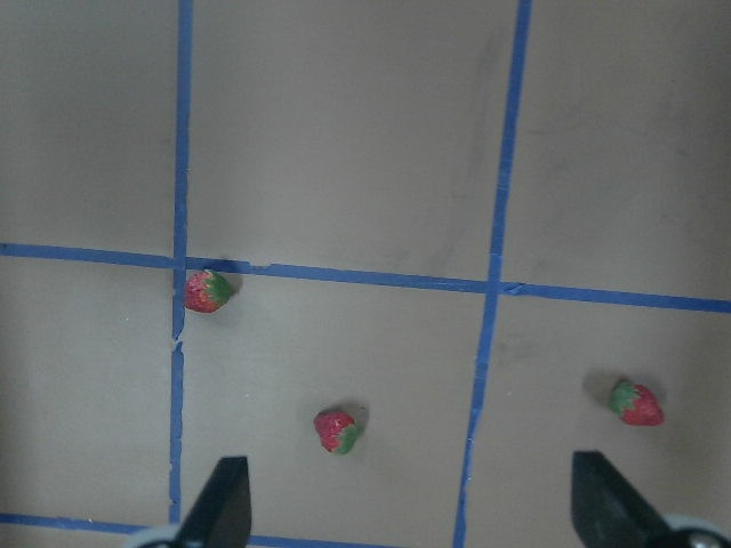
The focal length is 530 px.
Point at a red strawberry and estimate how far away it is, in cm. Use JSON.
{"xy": [633, 402], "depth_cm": 40.0}
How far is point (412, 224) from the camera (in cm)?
40.5
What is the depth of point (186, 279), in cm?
41.4
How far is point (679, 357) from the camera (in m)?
0.422
